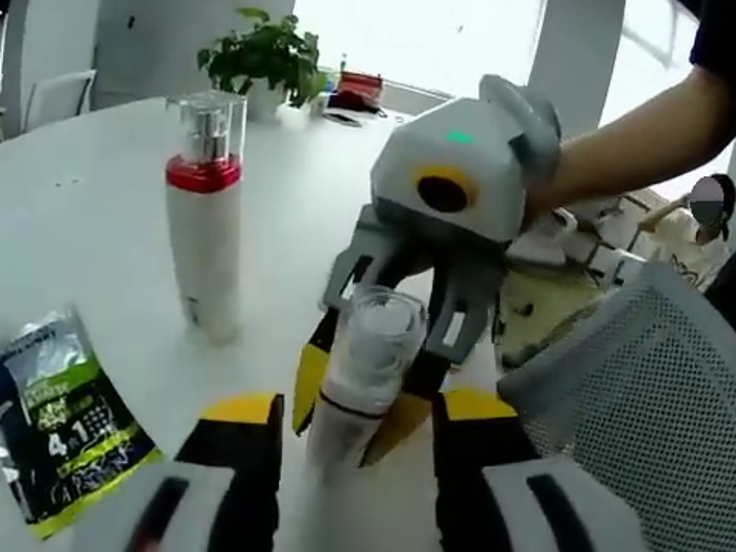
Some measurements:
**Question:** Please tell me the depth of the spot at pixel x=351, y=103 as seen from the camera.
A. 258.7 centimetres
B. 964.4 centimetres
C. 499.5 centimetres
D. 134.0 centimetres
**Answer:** D

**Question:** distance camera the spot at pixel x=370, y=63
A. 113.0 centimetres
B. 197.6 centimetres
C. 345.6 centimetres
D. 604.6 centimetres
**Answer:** B

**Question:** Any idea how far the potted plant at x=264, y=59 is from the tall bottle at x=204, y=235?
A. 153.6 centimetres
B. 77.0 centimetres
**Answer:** B

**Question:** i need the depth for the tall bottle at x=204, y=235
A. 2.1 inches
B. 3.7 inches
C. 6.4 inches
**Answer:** C

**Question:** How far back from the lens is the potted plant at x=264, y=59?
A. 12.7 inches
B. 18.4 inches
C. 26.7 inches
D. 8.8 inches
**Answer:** C

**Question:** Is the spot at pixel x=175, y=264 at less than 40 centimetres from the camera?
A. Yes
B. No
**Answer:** A

